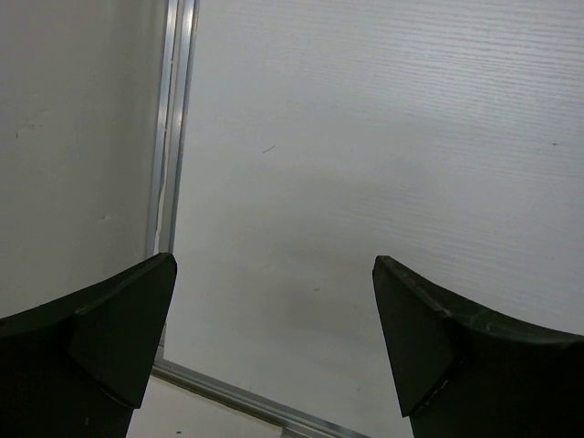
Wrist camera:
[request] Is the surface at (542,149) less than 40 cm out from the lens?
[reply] Yes.
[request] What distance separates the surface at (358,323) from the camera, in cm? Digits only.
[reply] 32.6
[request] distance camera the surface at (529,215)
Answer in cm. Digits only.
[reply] 26.8
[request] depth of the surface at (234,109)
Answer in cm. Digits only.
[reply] 32.5
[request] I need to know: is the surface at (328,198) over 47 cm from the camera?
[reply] No.
